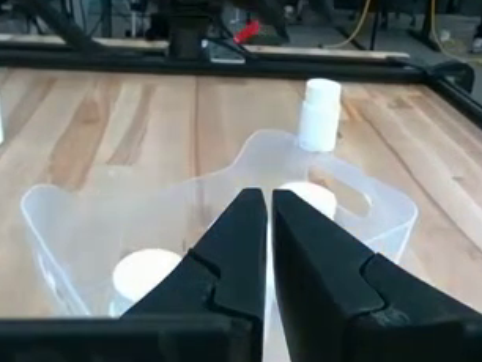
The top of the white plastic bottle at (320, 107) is 2.7 inches above the table.
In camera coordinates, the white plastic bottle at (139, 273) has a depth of 9.4 inches.
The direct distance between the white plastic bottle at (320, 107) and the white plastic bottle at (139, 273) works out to 13.0 inches.
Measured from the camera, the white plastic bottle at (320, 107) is 20.8 inches away.
